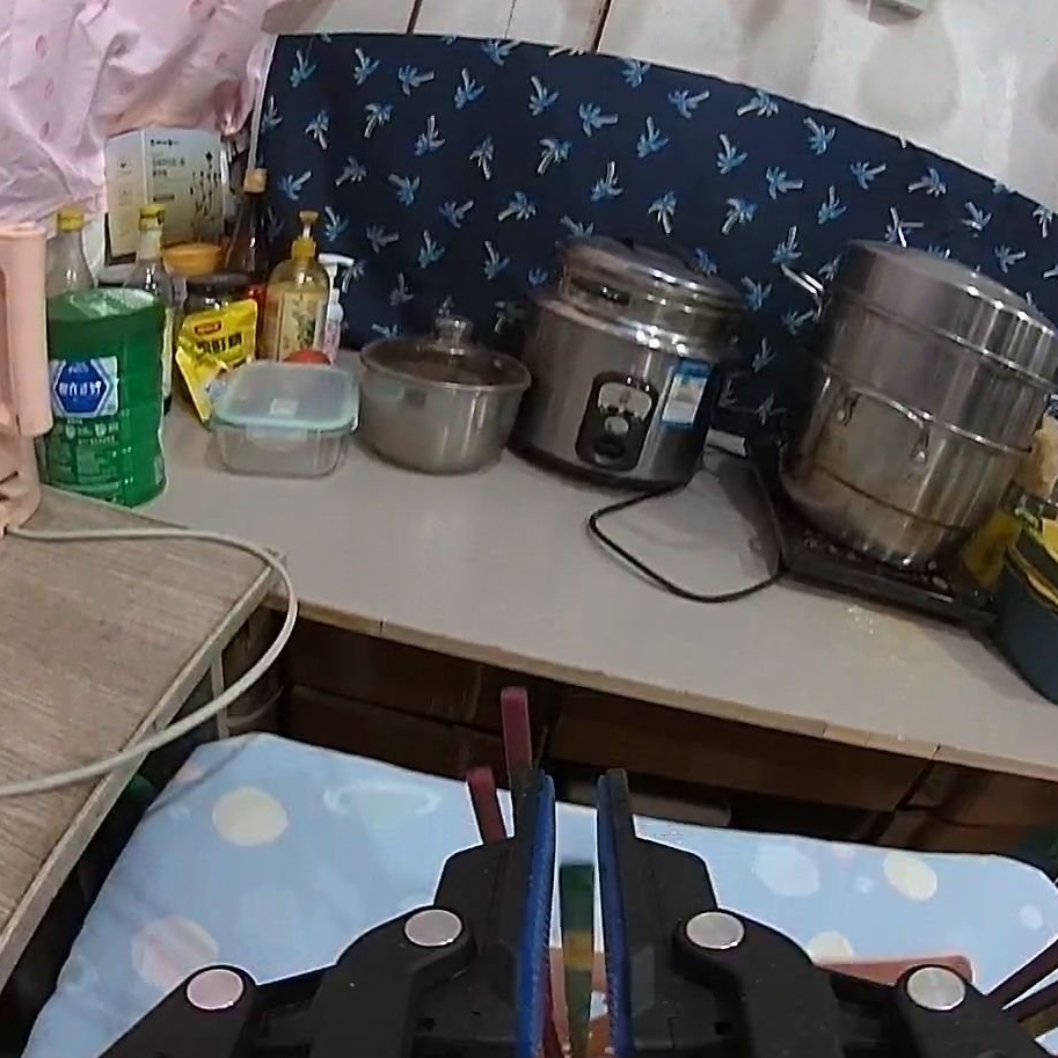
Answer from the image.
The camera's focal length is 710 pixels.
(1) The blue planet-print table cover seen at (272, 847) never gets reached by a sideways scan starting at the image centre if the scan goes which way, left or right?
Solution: right
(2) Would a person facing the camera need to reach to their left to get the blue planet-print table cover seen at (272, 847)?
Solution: no
